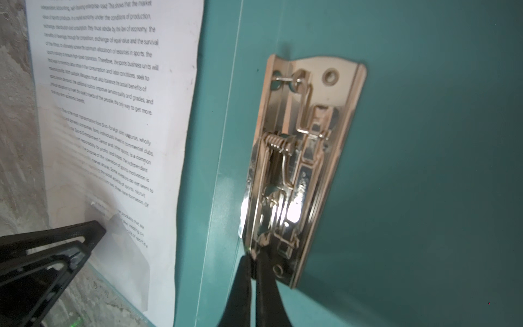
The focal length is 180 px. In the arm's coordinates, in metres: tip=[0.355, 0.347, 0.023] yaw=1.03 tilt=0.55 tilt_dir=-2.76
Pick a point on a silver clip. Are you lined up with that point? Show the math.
Silver clip: pixel (306, 158)
Spot straight below the gripper: (252, 256)
Offset right in the image ≈ 0.026 m
Offset up in the image ≈ 0.053 m
Image right, in the arm's axes = (cos(yaw), sin(yaw)) = (cos(1.03), sin(1.03)) = (0.515, 0.857)
Image up, in the arm's axes = (-sin(yaw), cos(yaw)) = (-0.857, 0.515)
Move = offset right * image right + offset up * image up = 0.026 * (0.515, 0.857) + 0.053 * (-0.857, 0.515) = (-0.032, 0.050) m
Goal = tip + move = (0.355, 0.347) + (-0.032, 0.050) = (0.323, 0.397) m
Distance to move = sqrt((-0.032)^2 + 0.050^2) = 0.059 m
Lined up (within 0.02 m)? 0.059 >= 0.02, so no
